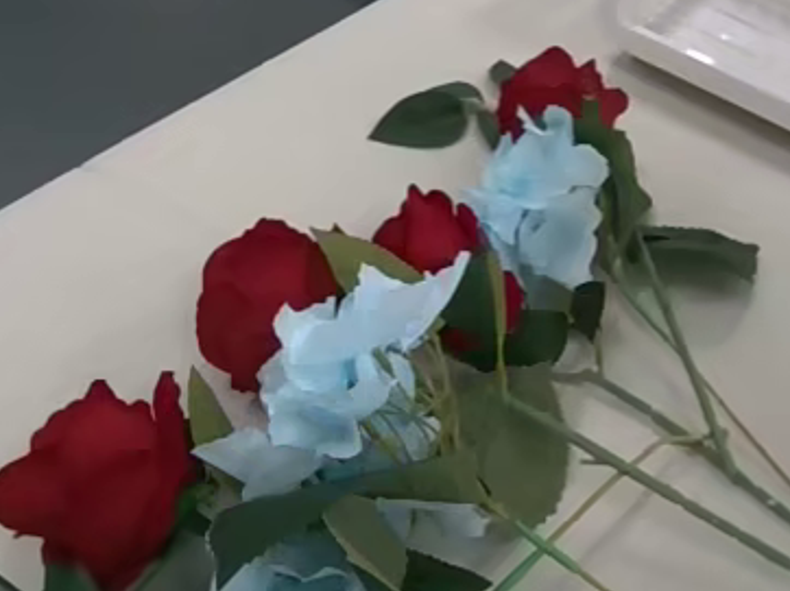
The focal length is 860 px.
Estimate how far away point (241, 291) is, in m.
0.382
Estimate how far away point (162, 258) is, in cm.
47.2
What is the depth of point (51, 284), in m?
0.443
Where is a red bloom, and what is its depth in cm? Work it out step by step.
Location: (105, 485)
Endpoints: (53, 417), (172, 529)
Size in pixels = √((172 - 53)² + (529 - 417)²) = 163 px
True size ≈ 6.2 cm
Distance = focal length × true size / size in pixels = 860 × 6.2 / 163 = 32.7 cm
